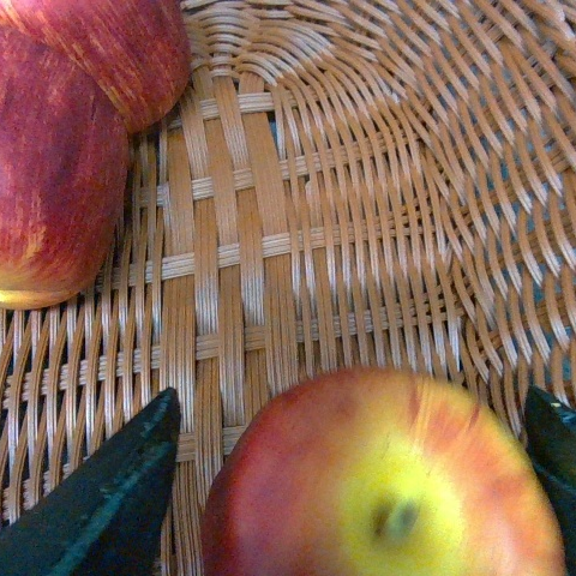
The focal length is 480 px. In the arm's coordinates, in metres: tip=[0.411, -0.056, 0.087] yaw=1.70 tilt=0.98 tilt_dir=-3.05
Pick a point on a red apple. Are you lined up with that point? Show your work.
Red apple: at (369, 473)
Where the gripper would land if lowered straight down: (342, 395)
Offset right in the image: about 0.002 m
Offset up in the image: about -0.017 m
Image right, in the arm's axes = (cos(yaw), sin(yaw)) = (cos(1.70), sin(1.70)) = (-0.129, 0.992)
Image up, in the arm's axes = (-sin(yaw), cos(yaw)) = (-0.992, -0.129)
Move = offset right * image right + offset up * image up = 0.002 * (-0.129, 0.992) + (-0.017) * (-0.992, -0.129) = (0.017, 0.004) m
Target = tip + move = (0.411, -0.056) + (0.017, 0.004) = (0.428, -0.052) m
Distance to move = sqrt(0.017^2 + 0.004^2) = 0.017 m
Lined up (within 0.02 m)? 0.017 < 0.02, so yes
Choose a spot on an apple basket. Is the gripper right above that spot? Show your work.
Apple basket: at (427, 186)
Where the gripper would land if lowered straight down: (342, 395)
Offset right in the image: about 0.041 m
Offset up in the image: about 0.092 m
Image right, in the arm's axes = (cos(yaw), sin(yaw)) = (cos(1.70), sin(1.70)) = (-0.129, 0.992)
Image up, in the arm's axes = (-sin(yaw), cos(yaw)) = (-0.992, -0.129)
Move = offset right * image right + offset up * image up = 0.041 * (-0.129, 0.992) + 0.092 * (-0.992, -0.129) = (-0.097, 0.029) m
Target = tip + move = (0.411, -0.056) + (-0.097, 0.029) = (0.314, -0.027) m
Distance to move = sqrt((-0.097)^2 + 0.029^2) = 0.101 m
Lined up (within 0.02 m)? 0.101 >= 0.02, so no
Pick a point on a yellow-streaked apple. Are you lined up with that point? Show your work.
Yellow-streaked apple: at (129, 42)
Where the gripper would land if lowered straight down: (342, 395)
Offset right in the image: about -0.061 m
Offset up in the image: about 0.101 m
Image right, in the arm's axes = (cos(yaw), sin(yaw)) = (cos(1.70), sin(1.70)) = (-0.129, 0.992)
Image up, in the arm's axes = (-sin(yaw), cos(yaw)) = (-0.992, -0.129)
Move = offset right * image right + offset up * image up = -0.061 * (-0.129, 0.992) + 0.101 * (-0.992, -0.129) = (-0.092, -0.074) m
Target = tip + move = (0.411, -0.056) + (-0.092, -0.074) = (0.319, -0.130) m
Distance to move = sqrt((-0.092)^2 + (-0.074)^2) = 0.118 m
Lined up (within 0.02 m)? 0.118 >= 0.02, so no
